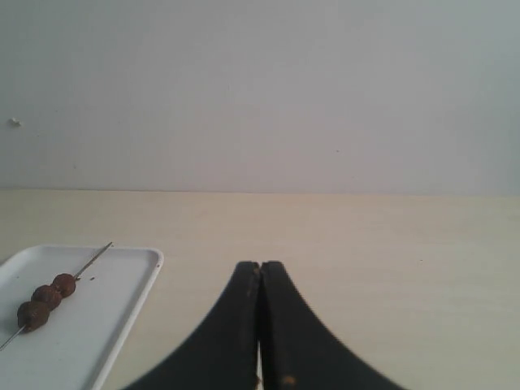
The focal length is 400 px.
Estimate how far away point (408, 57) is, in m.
0.578
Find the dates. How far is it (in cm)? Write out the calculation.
Location: (46, 298)
Edge pixels: (35, 289), (59, 302)
Size in pixels = √((59 - 35)² + (302 - 289)²) = 27 px
Physical size ≈ 2.9 cm
Depth = focal length × physical size / size in pixels = 400 × 2.9 / 27 = 43.0 cm
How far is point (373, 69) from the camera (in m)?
0.589
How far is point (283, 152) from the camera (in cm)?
66.0
